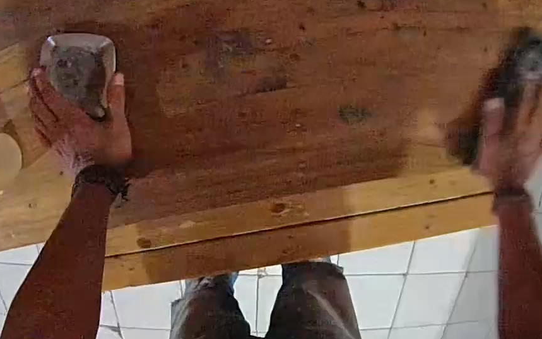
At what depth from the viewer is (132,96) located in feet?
1.510

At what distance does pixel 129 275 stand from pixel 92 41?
58.3 centimetres

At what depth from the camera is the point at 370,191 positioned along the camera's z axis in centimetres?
78.4

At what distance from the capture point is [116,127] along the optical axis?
459mm

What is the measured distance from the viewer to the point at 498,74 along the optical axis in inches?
18.73

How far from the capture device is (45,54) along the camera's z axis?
0.424 meters

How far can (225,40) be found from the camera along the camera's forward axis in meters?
0.453

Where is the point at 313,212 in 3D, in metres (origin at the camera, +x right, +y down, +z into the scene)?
(0.088, 0.088, 0.798)

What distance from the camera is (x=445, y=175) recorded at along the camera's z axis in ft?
2.535

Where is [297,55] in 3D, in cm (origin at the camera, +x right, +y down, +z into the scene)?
(3.1, -14.1, 46.4)

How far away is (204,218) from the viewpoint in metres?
0.782

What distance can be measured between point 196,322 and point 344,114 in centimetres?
51.5

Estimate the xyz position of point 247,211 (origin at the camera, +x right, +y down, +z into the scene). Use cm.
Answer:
(-4.9, 8.5, 79.3)

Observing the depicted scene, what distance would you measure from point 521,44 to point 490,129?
14.2cm

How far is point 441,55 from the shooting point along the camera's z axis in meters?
0.470

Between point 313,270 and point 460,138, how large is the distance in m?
0.515
